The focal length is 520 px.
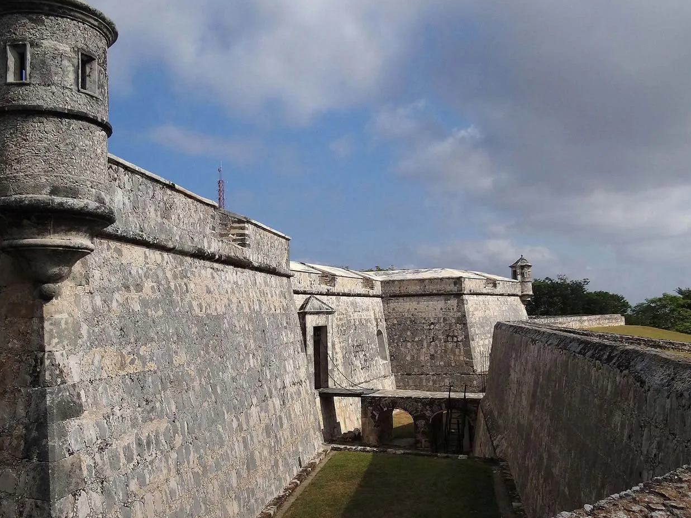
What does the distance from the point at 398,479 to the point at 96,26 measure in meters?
9.58

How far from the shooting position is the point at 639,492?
228 cm

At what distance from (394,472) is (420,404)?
4530 mm

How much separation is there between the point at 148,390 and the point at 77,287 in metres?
1.63

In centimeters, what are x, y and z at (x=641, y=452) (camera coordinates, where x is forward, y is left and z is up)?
(373, -211, -139)

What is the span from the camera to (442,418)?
17.4m

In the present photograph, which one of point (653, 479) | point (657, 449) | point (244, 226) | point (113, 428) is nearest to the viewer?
point (653, 479)

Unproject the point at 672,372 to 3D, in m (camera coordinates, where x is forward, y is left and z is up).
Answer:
(3.64, -2.27, -0.79)

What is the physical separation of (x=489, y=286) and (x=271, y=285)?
14.9 m

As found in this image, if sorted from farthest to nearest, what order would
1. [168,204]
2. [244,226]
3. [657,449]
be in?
1. [244,226]
2. [168,204]
3. [657,449]

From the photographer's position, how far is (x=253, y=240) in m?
10.7

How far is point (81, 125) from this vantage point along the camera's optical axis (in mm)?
5345

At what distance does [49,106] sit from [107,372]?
2.78 metres

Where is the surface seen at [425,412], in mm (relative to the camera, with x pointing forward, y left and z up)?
(15627, -2411, -4607)

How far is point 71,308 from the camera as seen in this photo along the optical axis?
5.28 m

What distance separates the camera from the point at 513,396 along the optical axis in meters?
10.4

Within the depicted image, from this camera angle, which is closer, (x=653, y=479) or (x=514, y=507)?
(x=653, y=479)

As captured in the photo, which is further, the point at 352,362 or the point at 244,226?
the point at 352,362

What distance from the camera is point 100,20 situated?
5.61m

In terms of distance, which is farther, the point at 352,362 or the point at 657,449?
the point at 352,362

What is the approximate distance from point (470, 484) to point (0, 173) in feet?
30.8

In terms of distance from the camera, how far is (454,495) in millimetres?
9741

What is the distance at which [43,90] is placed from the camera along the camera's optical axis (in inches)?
203
